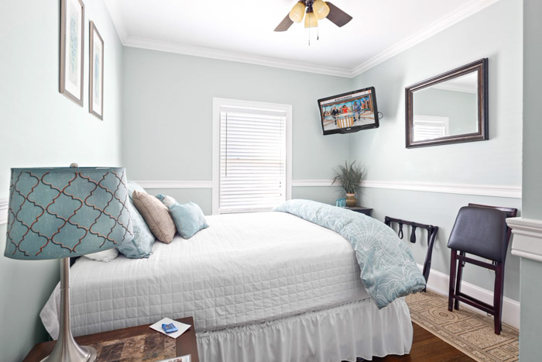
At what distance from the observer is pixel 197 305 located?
1.46 metres

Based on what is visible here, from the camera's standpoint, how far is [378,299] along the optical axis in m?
1.69

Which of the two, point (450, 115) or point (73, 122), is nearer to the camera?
point (73, 122)

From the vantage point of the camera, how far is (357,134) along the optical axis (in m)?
4.25

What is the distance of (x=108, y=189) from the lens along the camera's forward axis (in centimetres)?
86

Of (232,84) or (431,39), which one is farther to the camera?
(232,84)

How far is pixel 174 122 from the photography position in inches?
139

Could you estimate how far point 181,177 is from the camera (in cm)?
358

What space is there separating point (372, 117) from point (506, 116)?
1.36 meters

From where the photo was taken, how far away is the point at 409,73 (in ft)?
10.9

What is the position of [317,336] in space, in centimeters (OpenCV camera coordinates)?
(28, 93, 172)

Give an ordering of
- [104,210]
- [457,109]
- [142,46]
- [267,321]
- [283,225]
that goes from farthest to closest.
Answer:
[142,46], [457,109], [283,225], [267,321], [104,210]

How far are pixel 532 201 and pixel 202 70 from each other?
3534 millimetres

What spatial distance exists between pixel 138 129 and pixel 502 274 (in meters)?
3.79

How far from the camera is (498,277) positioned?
2.18 m

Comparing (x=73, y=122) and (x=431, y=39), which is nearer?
(x=73, y=122)

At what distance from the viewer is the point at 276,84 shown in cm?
399

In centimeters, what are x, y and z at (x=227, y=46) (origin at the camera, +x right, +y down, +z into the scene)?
(-54, -166, 355)

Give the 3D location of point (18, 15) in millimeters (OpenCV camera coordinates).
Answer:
(-974, -640, 1106)

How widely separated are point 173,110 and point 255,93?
1089 millimetres

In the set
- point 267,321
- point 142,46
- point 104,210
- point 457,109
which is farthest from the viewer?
point 142,46

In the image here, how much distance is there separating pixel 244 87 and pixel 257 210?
1663 millimetres

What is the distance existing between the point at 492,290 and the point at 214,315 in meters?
2.45
